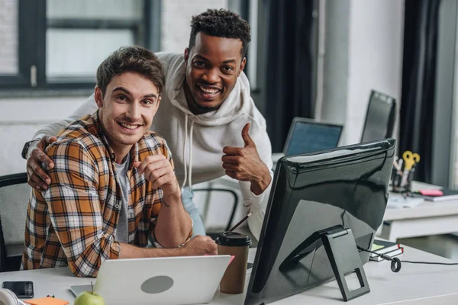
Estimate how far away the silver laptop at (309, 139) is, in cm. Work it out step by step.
Edge pixels: (286, 136), (341, 136)
Physical size across the line of sight: about 24.3 cm
Size in pixels = 341 - 286 = 55 px
Focal length: about 1020 px
Depth = focal length * physical size / size in pixels = 1020 * 24.3 / 55 = 450.7 cm
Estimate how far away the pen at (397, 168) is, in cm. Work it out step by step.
Edge pixels: (401, 161), (401, 176)
Physical size across the line of sight: about 5.9 cm
Size in pixels = 176 - 161 = 15 px
Depth = focal length * physical size / size in pixels = 1020 * 5.9 / 15 = 401.2 cm
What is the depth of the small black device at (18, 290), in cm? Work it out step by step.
Edge pixels: (1, 287), (33, 286)
Physical size across the line of sight: about 7.6 cm
Size in pixels = sqrt((33 - 1)^2 + (287 - 286)^2) = 32 px
Depth = focal length * physical size / size in pixels = 1020 * 7.6 / 32 = 242.2 cm
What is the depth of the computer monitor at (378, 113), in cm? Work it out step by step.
Edge pixels: (374, 89), (363, 142)
Physical size across the line of sight: about 21.7 cm
Size in pixels = sqrt((374 - 363)^2 + (142 - 89)^2) = 54 px
Depth = focal length * physical size / size in pixels = 1020 * 21.7 / 54 = 409.9 cm
